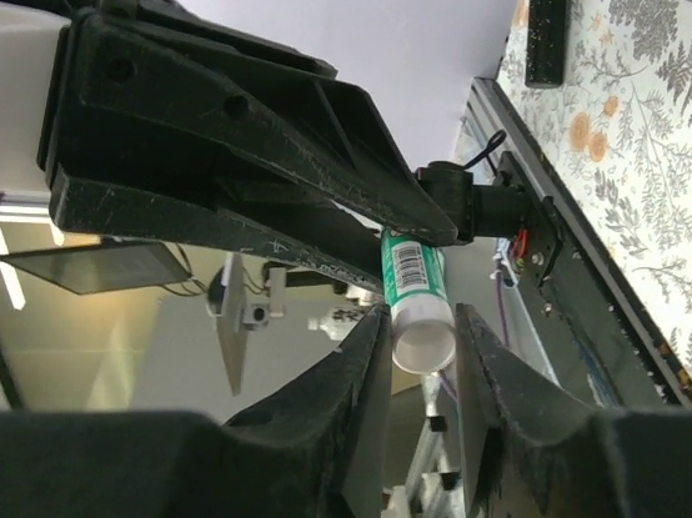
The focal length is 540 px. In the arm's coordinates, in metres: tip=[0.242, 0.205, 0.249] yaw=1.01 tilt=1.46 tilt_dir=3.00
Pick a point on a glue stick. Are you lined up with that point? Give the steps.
Glue stick: pixel (412, 265)
Going straight down, the gripper lands at: (424, 309)
Gap right in the picture ≈ -0.017 m
Gap up in the picture ≈ 0.016 m
Picture right, in the arm's axes = (cos(yaw), sin(yaw)) = (cos(1.01), sin(1.01)) = (0.532, 0.847)
Picture up, in the arm's axes = (-sin(yaw), cos(yaw)) = (-0.847, 0.532)
Move = gap right · picture right + gap up · picture up = -0.017 · (0.532, 0.847) + 0.016 · (-0.847, 0.532) = (-0.023, -0.006) m
Target = tip + move = (0.242, 0.205) + (-0.023, -0.006) = (0.219, 0.199) m
Distance to move = √((-0.023)² + (-0.006)²) = 0.024 m
Lined up (within 0.02 m)? 0.024 ≥ 0.02, so no
